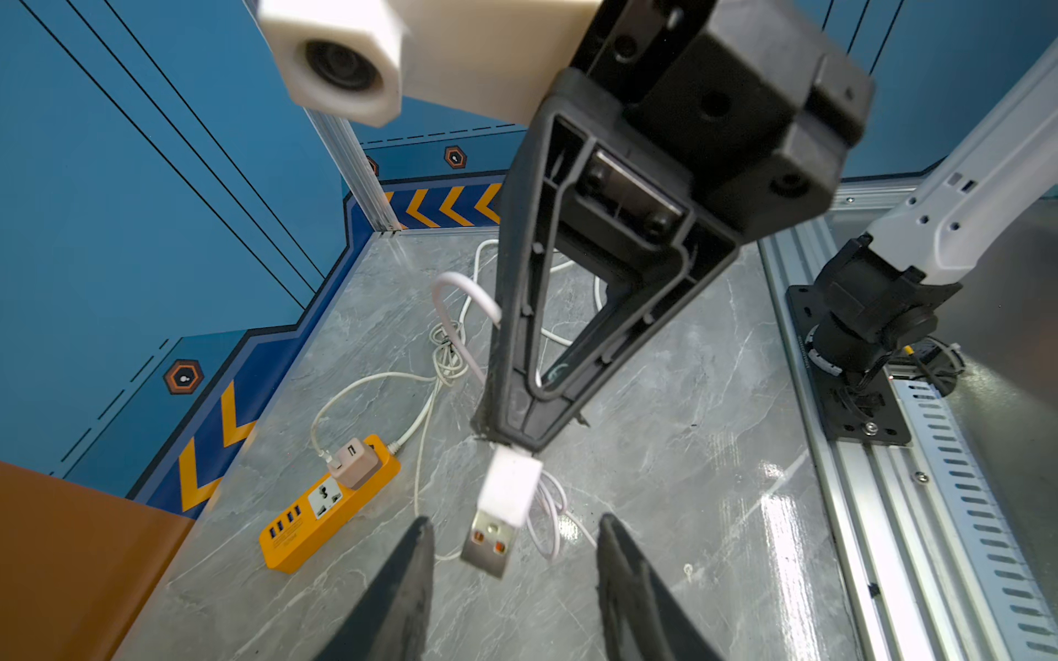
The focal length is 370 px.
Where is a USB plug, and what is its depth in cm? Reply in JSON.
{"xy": [507, 486], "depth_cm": 9.8}
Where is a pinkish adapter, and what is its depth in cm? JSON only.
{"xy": [351, 460], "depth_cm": 40.2}
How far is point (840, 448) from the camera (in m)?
0.382
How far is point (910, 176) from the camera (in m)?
0.572
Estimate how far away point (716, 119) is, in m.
0.087
